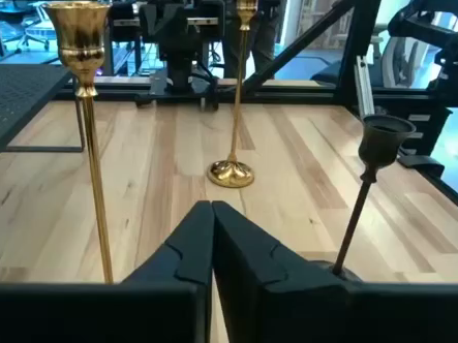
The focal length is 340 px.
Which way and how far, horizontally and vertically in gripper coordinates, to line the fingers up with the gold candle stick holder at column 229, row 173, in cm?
5.4 cm right, 12.1 cm down
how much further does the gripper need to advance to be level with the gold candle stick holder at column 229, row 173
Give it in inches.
13.3 in
